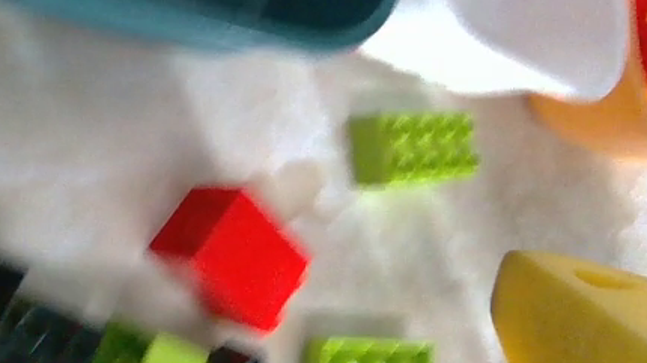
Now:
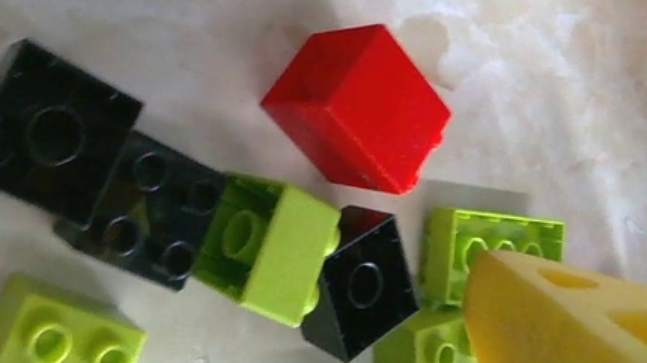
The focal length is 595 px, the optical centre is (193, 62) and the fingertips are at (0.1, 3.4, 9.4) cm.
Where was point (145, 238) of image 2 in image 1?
out of view
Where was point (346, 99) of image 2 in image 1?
[212, 253]
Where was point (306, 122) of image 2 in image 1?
[183, 268]
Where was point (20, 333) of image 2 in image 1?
out of view
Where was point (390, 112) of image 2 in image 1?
[254, 260]
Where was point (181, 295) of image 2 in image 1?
out of view
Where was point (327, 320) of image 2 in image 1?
out of view
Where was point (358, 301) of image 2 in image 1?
out of view
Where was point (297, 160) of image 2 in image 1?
[179, 301]
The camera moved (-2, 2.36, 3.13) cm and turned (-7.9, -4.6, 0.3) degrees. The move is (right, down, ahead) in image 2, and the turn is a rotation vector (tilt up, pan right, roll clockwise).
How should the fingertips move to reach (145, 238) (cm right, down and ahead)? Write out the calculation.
In image 1: out of view, so can't triangulate
Depth by eye ~ 14.1 cm
Right of the camera = (x - centre x) * depth / focal length = (145 - 193) * 14.1 / 595 = -1.1 cm
Down from the camera = (y - centre y) * depth / focal length = (238 - 62) * 14.1 / 595 = 4.2 cm
From the fingertips = (right, down, depth) - fingertips = (-1.1, 4.2, 14.1) - (0.1, 3.4, 9.4) = (-1.2, 0.8, 4.7) cm
Is that point where the fingertips would close? no
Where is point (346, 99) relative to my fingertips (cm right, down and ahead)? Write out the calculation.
In image 1: (212, 253)
Lens distortion: small
Corrected for the turn = (212, 253) rotated by (7.9, 4.6, -0.3) degrees = (259, 166)
Disparity in x = 259 - 346 = -87 px
Pixels from centre = 259 - 193 = 66 px
Depth = (focal length * move right - pixels from centre * move ahead) / disparity = (595 * (-2) - 66 * 3.13) / (-87) = (-1190 - 206.58) / (-87) = -1396.58 / (-87) = 16.1 cm
Right of the camera = (x - centre x) * depth / focal length = (346 - 193) * 16.1 / 595 = 4.1 cm
Down from the camera = (y - centre y) * depth / focal length = (99 - 62) * 16.1 / 595 = 1.0 cm
From the fingertips = (right, down, depth) - fingertips = (4.1, 1.0, 16.1) - (0.1, 3.4, 9.4) = (4.0, -2.4, 6.7) cm
Is that point where the fingertips would close? no
